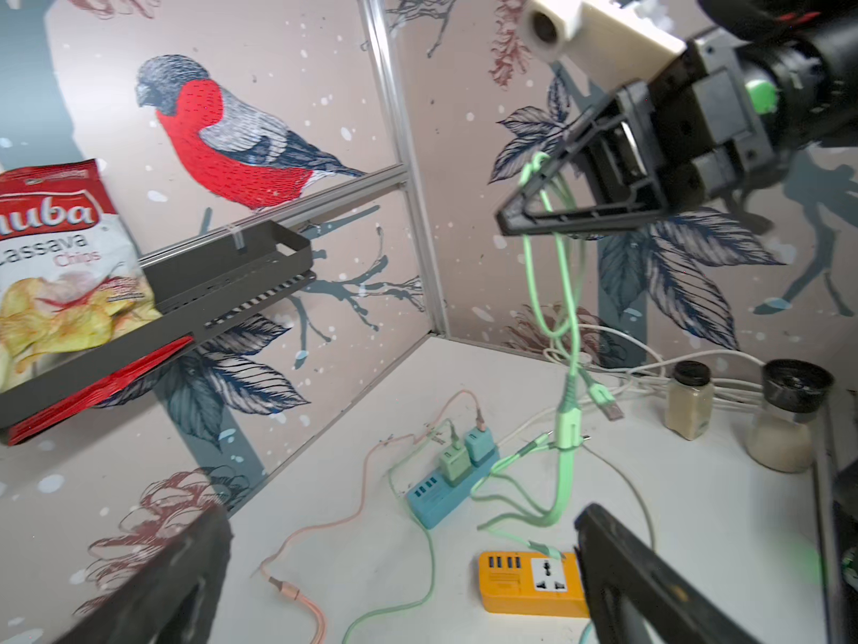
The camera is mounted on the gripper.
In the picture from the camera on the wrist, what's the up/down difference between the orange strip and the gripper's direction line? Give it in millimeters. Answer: Viewed through the wrist-mounted camera, the orange strip is displaced vertically from the gripper's boresight by 357 mm down.
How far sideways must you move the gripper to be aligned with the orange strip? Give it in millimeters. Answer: The side-to-side move that centers the gripper on the orange strip is 122 mm right.
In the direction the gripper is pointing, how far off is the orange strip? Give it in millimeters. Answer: The remaining forward travel before the fingers are even with the orange strip is 182 mm.
